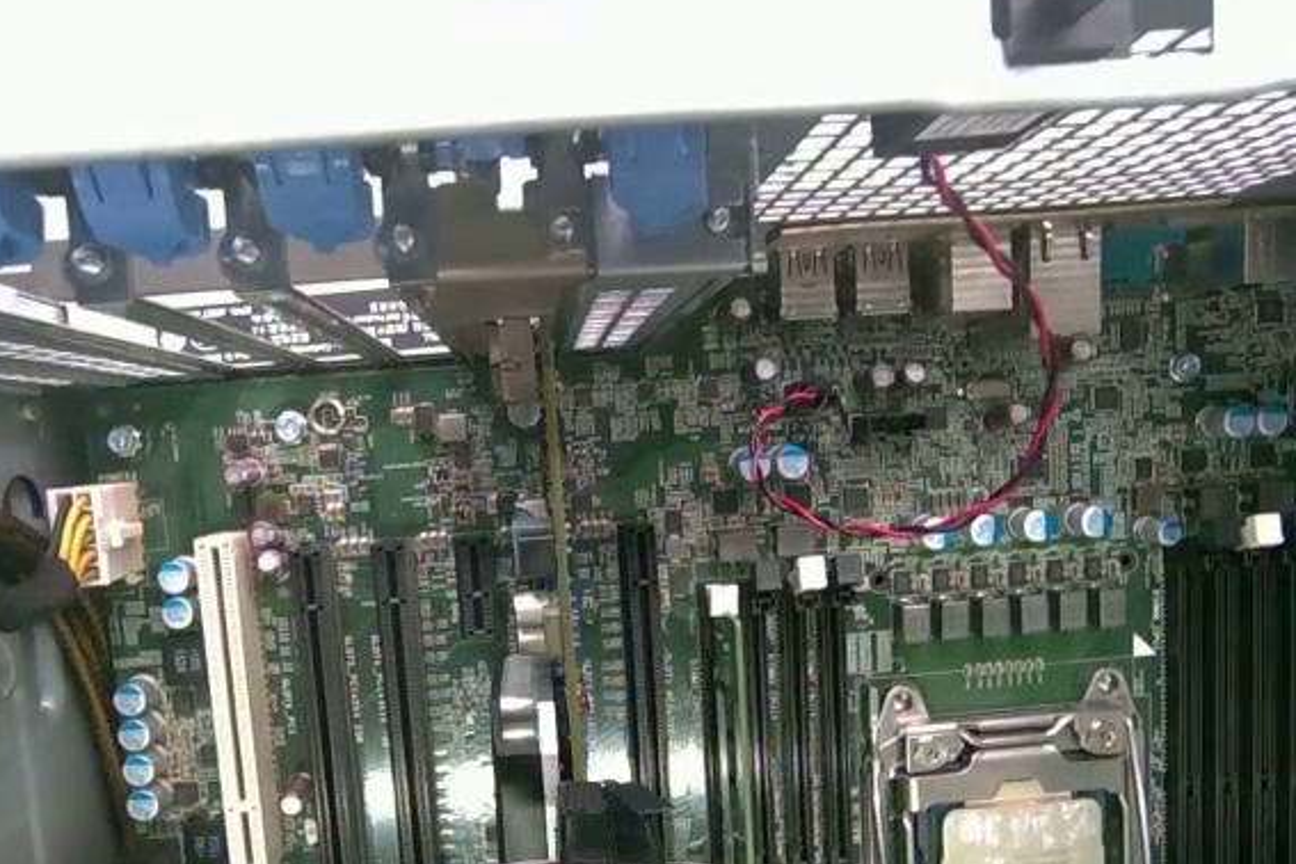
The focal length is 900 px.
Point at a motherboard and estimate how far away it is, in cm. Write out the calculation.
Location: (926, 721)
Edges: (113, 638), (1166, 638)
Size in pixels = 1166 − 113 = 1053 px
Actual size ≈ 27.4 cm
Distance = focal length × actual size / size in pixels = 900 × 27.4 / 1053 = 23.4 cm
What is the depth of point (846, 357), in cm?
22.5
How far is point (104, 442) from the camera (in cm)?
22.4
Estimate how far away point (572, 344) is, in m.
0.200
